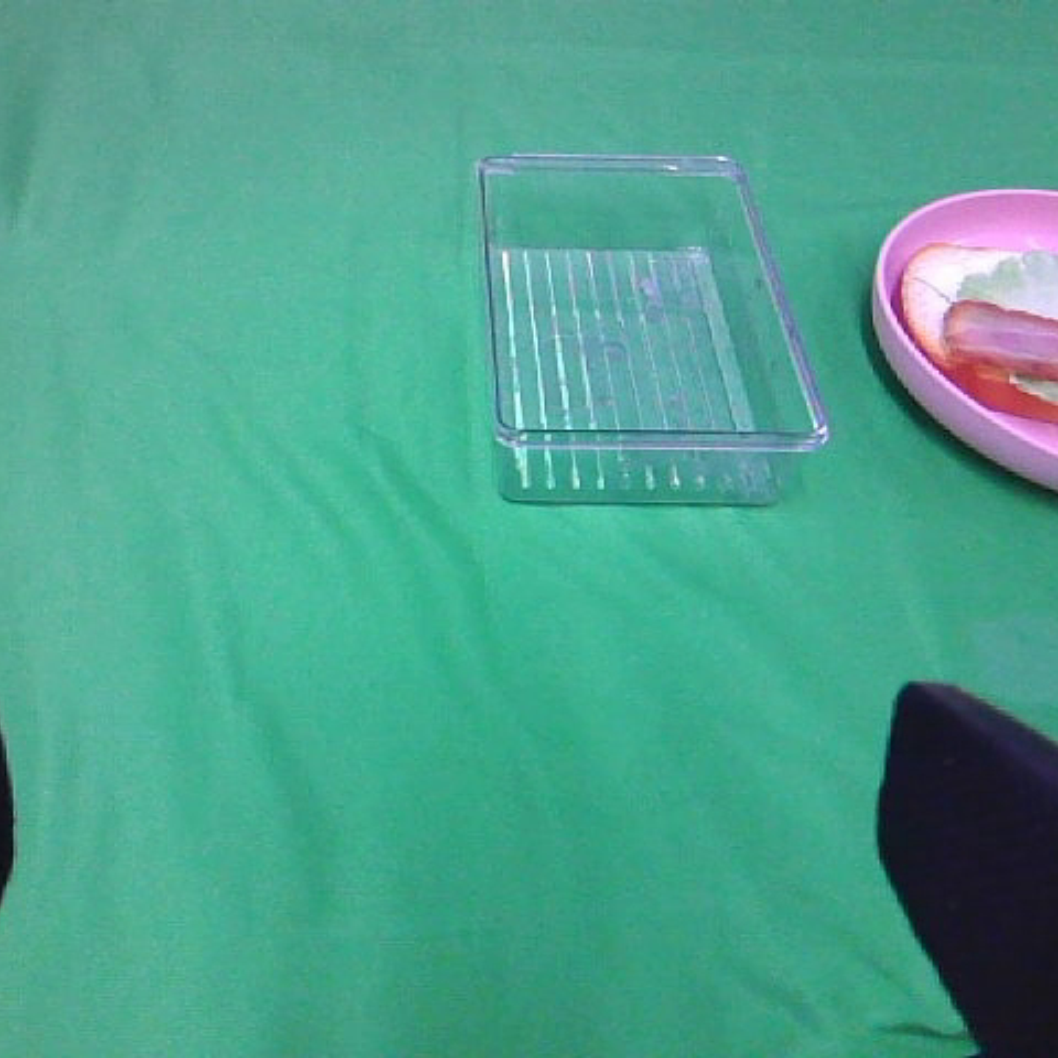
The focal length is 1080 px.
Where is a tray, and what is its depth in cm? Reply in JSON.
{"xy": [635, 333], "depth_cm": 53.9}
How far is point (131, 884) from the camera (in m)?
0.358
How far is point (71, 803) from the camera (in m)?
0.374
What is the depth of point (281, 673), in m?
0.409
